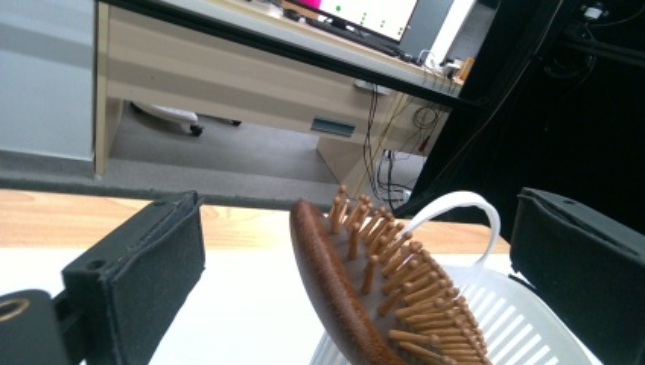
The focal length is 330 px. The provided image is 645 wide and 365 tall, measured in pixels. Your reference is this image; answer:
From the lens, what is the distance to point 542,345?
0.721ft

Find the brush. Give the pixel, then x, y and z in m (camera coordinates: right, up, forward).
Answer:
(365, 289), at (0.013, -0.034, 0.104)

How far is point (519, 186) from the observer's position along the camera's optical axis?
1363 mm

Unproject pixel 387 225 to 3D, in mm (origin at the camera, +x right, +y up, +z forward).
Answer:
(24, -16, 123)

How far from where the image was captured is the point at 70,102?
3.526ft

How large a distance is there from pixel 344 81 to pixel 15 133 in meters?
1.161

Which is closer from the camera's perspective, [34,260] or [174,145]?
[34,260]

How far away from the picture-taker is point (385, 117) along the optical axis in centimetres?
153.2

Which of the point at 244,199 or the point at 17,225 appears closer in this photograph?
the point at 17,225

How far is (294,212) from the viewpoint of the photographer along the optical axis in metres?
0.132

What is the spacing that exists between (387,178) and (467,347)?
1678 millimetres

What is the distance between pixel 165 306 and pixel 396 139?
1626 mm

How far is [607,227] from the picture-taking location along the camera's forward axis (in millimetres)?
71

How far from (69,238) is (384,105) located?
1.361 metres

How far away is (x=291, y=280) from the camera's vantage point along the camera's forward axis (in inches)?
11.95

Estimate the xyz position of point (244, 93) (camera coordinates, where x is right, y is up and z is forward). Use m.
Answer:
(-0.305, 0.344, 1.274)

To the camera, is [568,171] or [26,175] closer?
[26,175]

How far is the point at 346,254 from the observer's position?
112 millimetres
